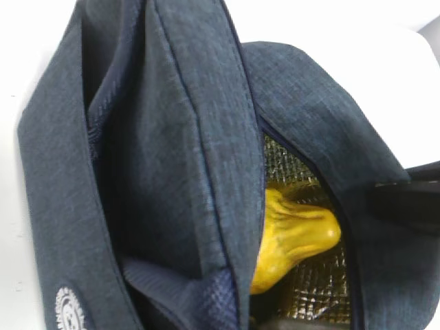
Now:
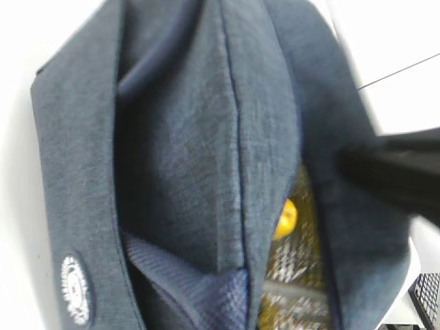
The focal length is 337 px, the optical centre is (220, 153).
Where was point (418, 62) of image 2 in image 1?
out of view
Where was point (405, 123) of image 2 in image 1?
out of view
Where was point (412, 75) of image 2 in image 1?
out of view
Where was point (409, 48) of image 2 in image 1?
out of view
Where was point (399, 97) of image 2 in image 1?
out of view
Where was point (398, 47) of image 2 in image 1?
out of view
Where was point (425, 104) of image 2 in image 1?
out of view
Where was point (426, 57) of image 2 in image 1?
out of view
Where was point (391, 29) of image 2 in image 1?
out of view
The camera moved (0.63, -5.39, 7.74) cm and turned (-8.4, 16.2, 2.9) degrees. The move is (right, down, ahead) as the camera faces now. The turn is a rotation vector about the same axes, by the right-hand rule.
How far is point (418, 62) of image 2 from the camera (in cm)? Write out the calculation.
Match in image 1: out of view, so can't triangulate
Depth by eye ≈ 66.0 cm
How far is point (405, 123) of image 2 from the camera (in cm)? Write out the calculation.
Match in image 1: out of view, so can't triangulate
Depth by eye ≈ 69.1 cm
